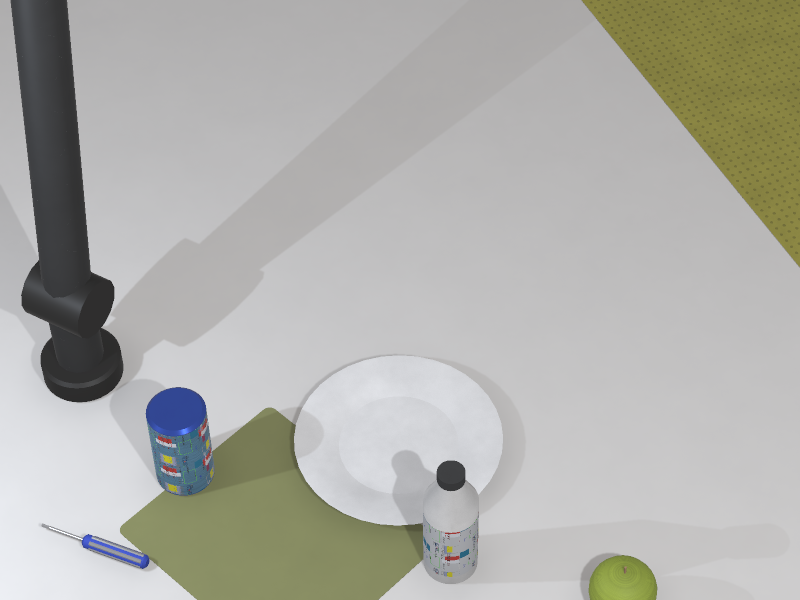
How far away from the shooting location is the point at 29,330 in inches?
101.89

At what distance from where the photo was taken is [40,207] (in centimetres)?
231.3

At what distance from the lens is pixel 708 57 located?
396.8 centimetres

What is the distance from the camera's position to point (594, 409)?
2.50 m

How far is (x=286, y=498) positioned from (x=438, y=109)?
632mm

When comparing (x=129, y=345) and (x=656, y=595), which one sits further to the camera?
(x=129, y=345)

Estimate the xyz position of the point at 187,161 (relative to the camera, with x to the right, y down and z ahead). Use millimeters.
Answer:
(-271, -176, 2760)

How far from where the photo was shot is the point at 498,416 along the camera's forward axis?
247.6cm

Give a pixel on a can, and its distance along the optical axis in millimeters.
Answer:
[180, 441], 2349 millimeters

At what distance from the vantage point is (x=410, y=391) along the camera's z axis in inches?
98.96

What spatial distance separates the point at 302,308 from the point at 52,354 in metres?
0.30

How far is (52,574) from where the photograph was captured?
2.37m

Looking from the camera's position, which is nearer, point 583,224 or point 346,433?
point 346,433

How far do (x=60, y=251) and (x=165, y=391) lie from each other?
0.19 m

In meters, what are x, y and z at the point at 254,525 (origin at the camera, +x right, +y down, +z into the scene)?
(-0.162, 0.250, 2.406)

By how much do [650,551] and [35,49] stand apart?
2.806 feet

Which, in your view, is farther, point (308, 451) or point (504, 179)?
point (504, 179)

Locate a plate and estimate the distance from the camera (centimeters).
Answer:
(394, 436), 247.6 centimeters

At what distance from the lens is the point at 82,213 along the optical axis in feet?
7.67
